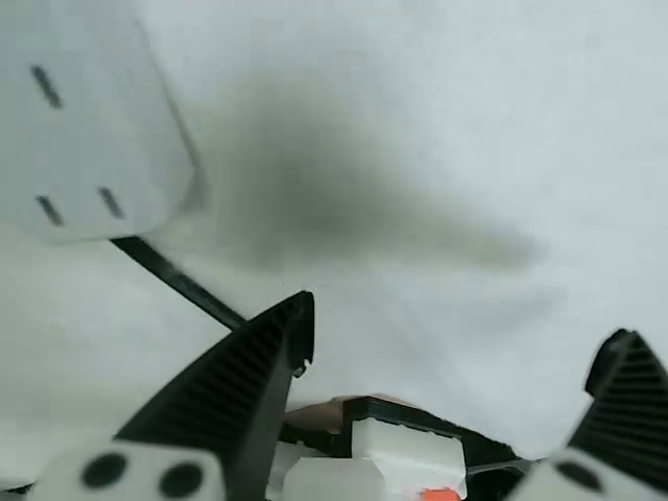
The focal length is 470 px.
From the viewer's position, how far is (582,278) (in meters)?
0.14

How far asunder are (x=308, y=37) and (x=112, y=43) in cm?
3.9

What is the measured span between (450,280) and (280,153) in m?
0.07

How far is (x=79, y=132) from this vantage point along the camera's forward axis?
10.6 centimetres

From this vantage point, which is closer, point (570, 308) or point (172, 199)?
point (172, 199)

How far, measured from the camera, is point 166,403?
8.8 cm

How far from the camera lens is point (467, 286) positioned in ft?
0.47

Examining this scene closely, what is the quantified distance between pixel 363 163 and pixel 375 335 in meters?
0.08

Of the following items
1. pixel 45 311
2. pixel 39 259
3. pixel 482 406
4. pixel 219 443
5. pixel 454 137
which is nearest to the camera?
pixel 219 443

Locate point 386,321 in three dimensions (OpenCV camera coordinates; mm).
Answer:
(14, 24, 162)

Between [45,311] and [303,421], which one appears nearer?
[45,311]

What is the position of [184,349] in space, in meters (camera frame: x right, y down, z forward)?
(-0.060, 0.037, 0.176)

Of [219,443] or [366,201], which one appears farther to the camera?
[366,201]

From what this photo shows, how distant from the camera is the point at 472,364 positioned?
180 mm

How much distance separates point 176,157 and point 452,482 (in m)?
0.19

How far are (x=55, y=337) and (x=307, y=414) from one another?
10.8 centimetres

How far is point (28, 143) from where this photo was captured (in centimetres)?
10.9

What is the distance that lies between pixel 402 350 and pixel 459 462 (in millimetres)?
77

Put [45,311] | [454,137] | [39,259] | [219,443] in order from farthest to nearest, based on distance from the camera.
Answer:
[45,311] > [39,259] > [454,137] > [219,443]

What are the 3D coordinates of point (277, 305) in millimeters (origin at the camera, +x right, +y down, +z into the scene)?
(-18, 14, 121)

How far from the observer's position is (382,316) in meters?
0.16

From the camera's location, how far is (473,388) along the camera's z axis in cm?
19.2

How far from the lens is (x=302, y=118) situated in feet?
0.34
